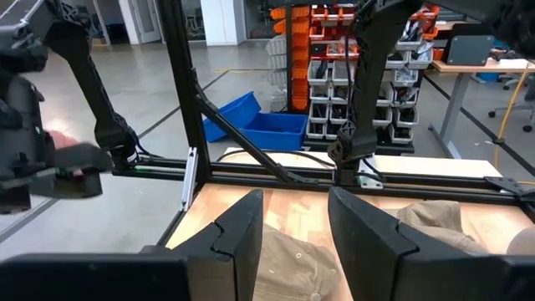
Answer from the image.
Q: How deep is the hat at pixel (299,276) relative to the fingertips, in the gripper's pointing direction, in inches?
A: 8.7
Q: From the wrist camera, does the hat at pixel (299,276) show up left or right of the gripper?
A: right
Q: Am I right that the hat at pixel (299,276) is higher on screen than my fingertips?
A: no
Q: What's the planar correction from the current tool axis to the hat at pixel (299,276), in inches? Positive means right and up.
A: [1.4, -10.3]
